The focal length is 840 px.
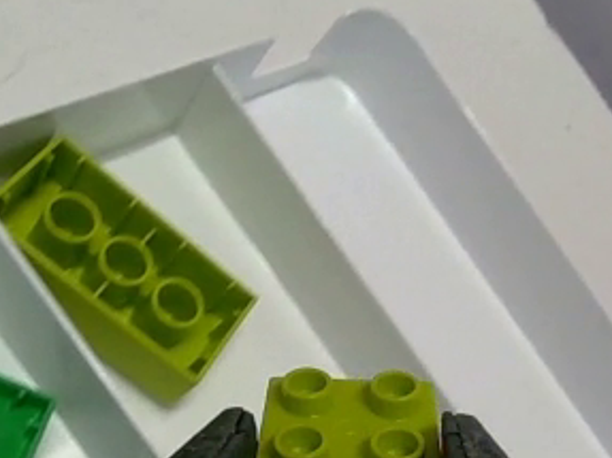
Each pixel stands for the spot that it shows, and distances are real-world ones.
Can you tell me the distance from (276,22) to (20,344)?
0.162 m

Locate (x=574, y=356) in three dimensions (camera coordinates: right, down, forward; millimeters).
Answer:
(97, 46, 292)

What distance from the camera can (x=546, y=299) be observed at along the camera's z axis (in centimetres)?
29.2

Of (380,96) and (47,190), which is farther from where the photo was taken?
(380,96)

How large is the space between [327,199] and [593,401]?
0.121 meters

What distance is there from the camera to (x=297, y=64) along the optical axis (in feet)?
0.957

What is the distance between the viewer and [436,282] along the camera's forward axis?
0.963 ft

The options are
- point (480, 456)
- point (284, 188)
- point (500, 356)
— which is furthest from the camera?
point (500, 356)

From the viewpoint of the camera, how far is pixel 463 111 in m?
0.288

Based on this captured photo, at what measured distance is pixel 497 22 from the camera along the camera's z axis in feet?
1.282

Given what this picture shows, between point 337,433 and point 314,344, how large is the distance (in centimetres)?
11.3

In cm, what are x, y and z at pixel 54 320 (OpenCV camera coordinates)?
(-5.5, 2.0, 18.7)

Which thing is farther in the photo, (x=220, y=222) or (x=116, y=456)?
(x=220, y=222)

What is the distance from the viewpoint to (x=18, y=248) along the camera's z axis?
19.0cm

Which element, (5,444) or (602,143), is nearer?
(5,444)

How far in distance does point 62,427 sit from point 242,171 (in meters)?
0.090

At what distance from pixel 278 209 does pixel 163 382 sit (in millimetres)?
63

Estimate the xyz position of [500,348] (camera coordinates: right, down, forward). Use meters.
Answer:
(0.070, 0.043, 0.295)

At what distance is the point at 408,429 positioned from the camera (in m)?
0.138

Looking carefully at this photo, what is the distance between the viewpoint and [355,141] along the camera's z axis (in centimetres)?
30.5

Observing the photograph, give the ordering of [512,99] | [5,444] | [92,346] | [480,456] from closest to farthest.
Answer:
[480,456] < [5,444] < [92,346] < [512,99]

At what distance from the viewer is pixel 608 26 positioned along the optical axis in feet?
1.508

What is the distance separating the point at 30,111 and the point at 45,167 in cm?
1.6
